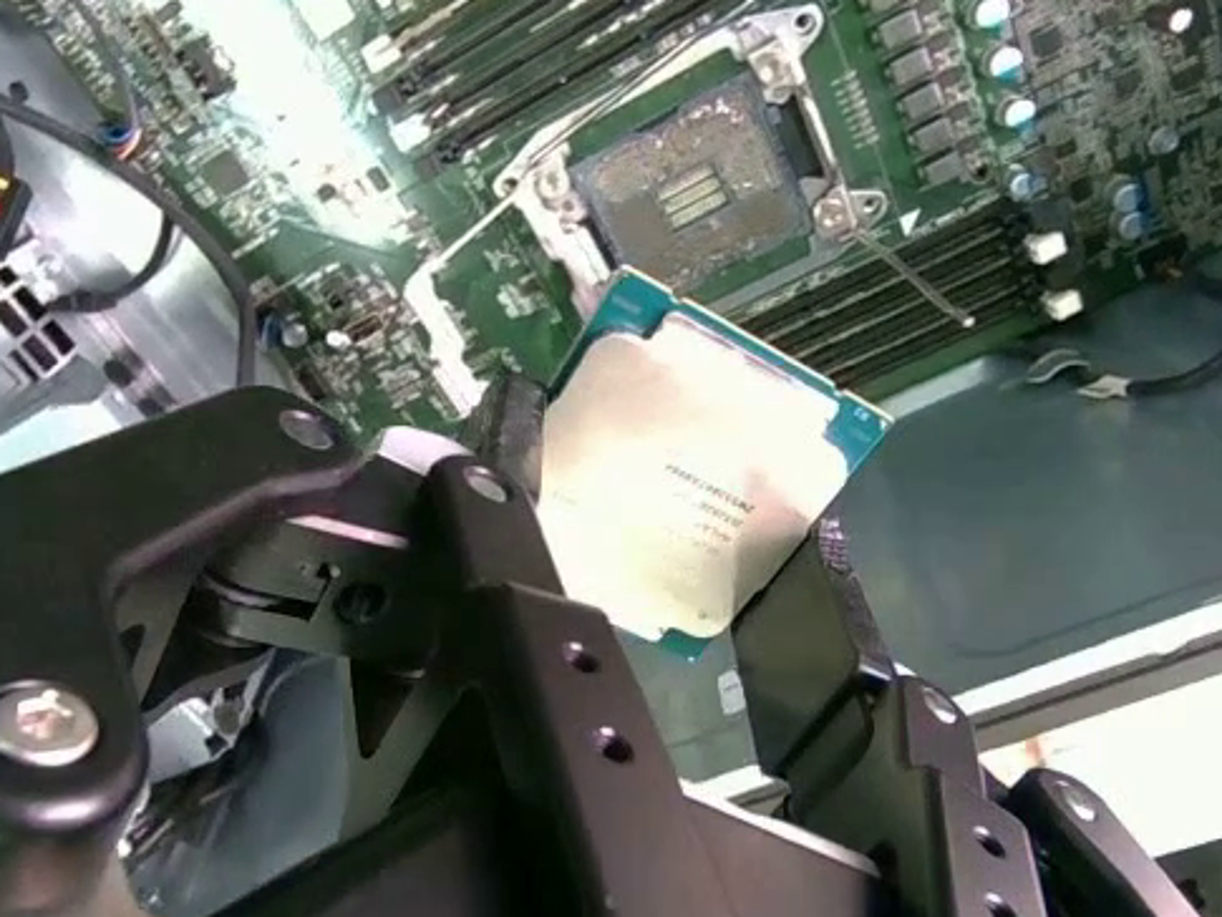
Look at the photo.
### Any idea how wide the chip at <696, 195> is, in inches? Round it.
2

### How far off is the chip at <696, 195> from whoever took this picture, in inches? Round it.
12

